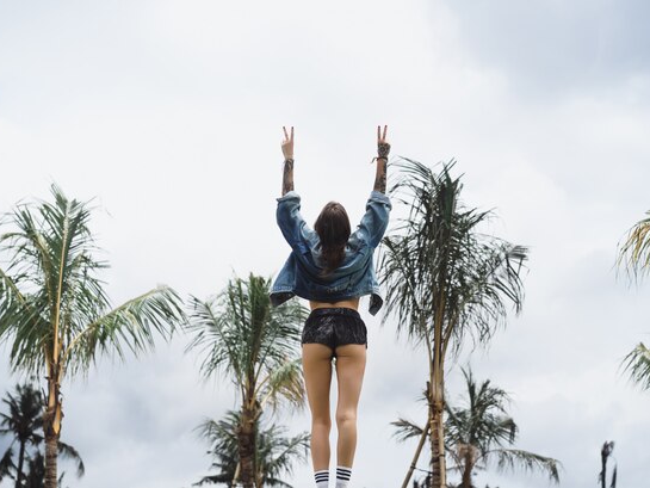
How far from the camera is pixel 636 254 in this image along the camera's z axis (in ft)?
43.4

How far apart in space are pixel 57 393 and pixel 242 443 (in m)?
4.47

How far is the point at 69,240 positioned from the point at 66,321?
3.88 ft

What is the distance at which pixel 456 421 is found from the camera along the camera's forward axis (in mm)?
21423

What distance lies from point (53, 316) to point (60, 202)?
1.73m

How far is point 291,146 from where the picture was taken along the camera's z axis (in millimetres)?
5772

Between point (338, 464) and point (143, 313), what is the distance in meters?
10.0

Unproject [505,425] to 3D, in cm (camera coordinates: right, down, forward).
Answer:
(393, 396, 2299)

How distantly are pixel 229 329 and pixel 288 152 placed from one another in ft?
43.6

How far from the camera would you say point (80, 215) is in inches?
595

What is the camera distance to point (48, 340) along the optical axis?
47.4 ft

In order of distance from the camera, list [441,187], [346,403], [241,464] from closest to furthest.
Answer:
[346,403], [441,187], [241,464]

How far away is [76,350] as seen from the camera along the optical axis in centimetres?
1464

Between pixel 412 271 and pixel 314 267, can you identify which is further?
pixel 412 271

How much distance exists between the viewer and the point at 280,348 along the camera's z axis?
18636 mm

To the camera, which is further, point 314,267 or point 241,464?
point 241,464

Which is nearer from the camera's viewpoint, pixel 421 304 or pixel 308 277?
pixel 308 277

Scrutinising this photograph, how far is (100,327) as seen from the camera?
1476 cm

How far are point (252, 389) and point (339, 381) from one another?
1332cm

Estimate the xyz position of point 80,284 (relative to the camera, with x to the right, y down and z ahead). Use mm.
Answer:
(-3421, 568, 14807)

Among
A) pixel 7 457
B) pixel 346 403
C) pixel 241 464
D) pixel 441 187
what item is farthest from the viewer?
pixel 7 457

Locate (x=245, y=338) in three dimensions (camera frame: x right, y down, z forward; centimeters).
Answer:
(-141, 166, 1863)

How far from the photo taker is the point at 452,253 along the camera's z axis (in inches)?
513
